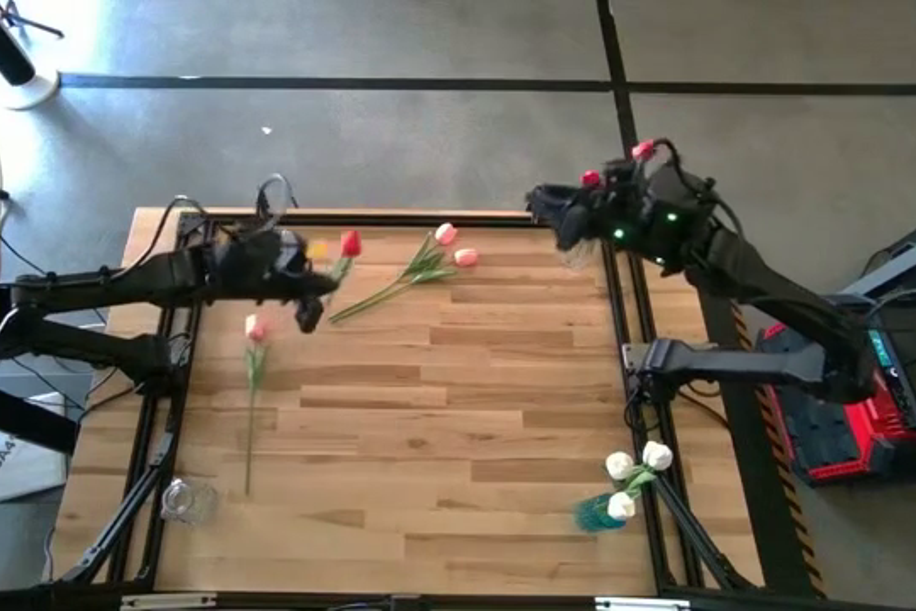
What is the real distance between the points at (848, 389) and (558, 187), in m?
0.450
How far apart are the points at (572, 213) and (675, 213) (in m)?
0.114
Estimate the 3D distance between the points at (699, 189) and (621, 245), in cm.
12.0
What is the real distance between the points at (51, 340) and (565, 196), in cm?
76.4
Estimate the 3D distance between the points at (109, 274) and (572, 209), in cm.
60.3
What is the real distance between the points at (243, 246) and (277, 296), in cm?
13.1
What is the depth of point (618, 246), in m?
0.719
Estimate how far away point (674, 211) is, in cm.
61.8
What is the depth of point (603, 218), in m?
0.713
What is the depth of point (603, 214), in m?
0.713
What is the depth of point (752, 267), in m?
0.658
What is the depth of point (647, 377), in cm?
92.1
